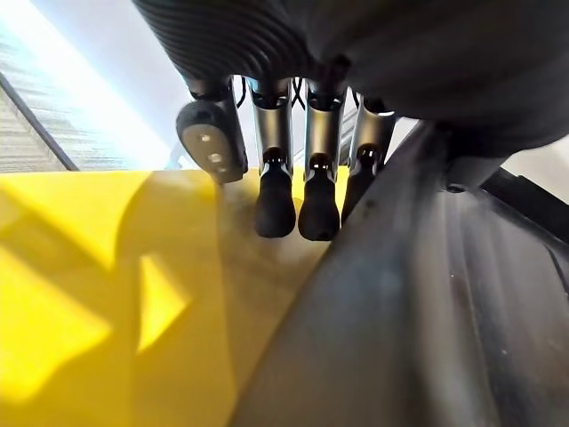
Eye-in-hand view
- Please tell me the depth of the spot at pixel (456,30) as seen from the camera.
(A) 4 cm
(B) 2 cm
- (A)
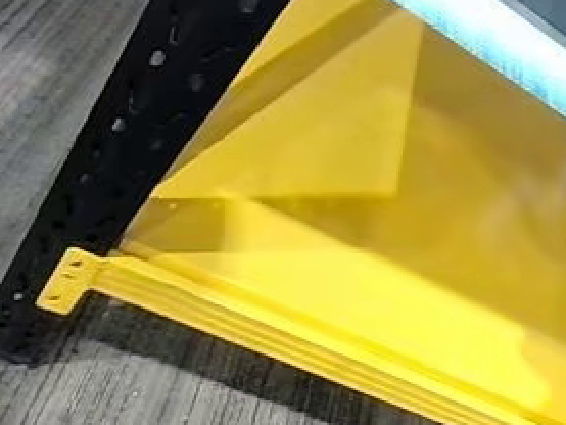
- Please tell me the depth of the spot at pixel (129,411) as seen from the camera.
(A) 57 cm
(B) 117 cm
- (A)
